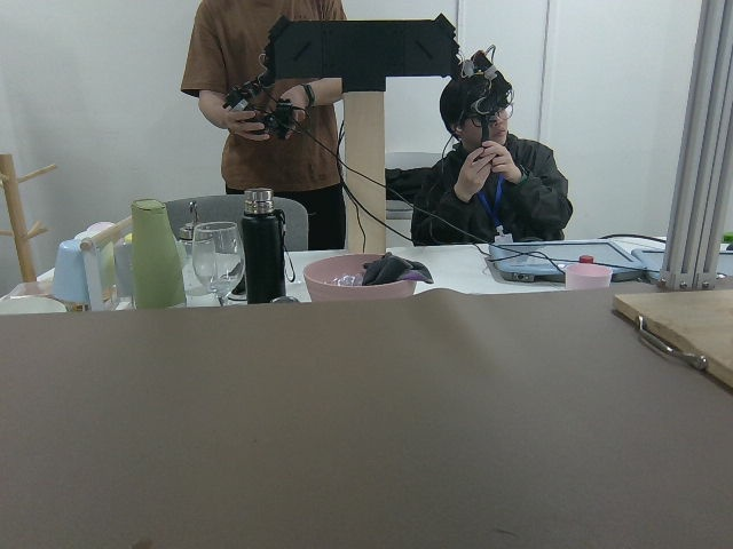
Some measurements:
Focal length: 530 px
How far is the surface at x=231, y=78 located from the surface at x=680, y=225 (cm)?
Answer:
140.3 centimetres
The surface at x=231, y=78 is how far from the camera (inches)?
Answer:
66.2 inches
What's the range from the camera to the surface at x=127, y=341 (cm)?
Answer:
61.5 centimetres
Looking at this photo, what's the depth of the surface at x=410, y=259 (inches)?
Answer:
52.0 inches
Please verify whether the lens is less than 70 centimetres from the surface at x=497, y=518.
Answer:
yes
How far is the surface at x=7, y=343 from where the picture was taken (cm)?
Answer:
61.5 centimetres
